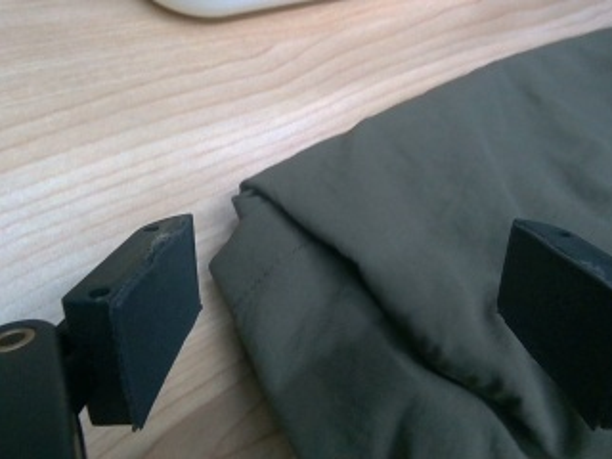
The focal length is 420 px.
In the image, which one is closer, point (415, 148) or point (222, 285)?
point (222, 285)

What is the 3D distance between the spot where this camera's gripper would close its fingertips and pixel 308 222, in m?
0.026

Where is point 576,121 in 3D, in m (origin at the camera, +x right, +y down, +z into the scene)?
(0.131, -0.053, 0.198)

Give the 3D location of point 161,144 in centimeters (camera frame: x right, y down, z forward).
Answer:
(-5.2, -3.1, 15.0)

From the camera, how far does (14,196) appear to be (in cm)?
12.9

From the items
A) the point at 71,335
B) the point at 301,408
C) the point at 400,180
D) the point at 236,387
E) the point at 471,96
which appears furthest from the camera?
the point at 471,96

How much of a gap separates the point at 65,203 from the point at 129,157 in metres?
0.026

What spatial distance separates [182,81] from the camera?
0.165 meters

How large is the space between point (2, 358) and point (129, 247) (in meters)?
0.029

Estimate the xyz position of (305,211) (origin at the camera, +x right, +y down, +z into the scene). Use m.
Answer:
(0.000, -0.006, 0.136)

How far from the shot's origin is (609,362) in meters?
0.068

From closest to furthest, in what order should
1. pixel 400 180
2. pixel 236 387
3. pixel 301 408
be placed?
1. pixel 301 408
2. pixel 236 387
3. pixel 400 180

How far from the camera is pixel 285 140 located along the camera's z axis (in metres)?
0.167

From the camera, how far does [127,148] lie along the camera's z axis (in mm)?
146

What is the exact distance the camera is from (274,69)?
182 mm

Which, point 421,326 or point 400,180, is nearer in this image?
point 421,326

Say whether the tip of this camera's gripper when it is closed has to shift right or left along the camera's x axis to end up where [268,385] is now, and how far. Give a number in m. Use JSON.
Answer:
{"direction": "left", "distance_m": 0.021}

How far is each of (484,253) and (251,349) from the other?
0.090m

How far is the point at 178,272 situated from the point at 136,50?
0.120 m

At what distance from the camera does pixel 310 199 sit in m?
0.141

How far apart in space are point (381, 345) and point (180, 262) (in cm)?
6.0

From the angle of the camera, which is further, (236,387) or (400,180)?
(400,180)

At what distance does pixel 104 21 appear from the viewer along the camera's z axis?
0.551 feet

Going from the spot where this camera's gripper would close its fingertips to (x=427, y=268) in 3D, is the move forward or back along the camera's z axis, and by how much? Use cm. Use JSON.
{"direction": "forward", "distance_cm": 2.0}

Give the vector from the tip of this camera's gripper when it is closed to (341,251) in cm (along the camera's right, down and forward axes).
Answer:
(-0.1, 0.0, 1.7)

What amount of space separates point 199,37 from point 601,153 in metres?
0.188

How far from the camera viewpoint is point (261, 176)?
0.141 metres
